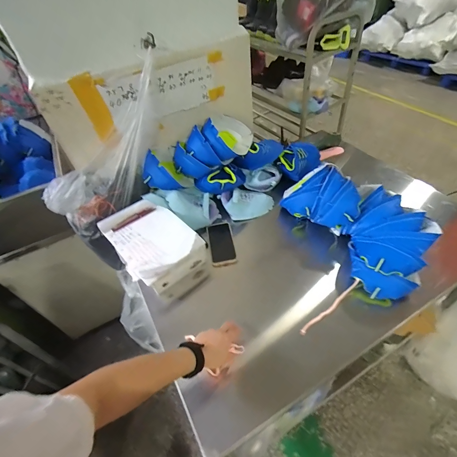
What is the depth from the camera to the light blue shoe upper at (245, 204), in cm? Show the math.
Edge pixels: (226, 211), (271, 196)
Real size across the line of sight ~ 16.2 cm
Size in the image = sqrt((271 - 226)**2 + (211 - 196)**2) = 47 px
Focal length ~ 280 px
Depth = focal length * real size / size in the image = 280 * 16.2 / 47 = 96.5 cm
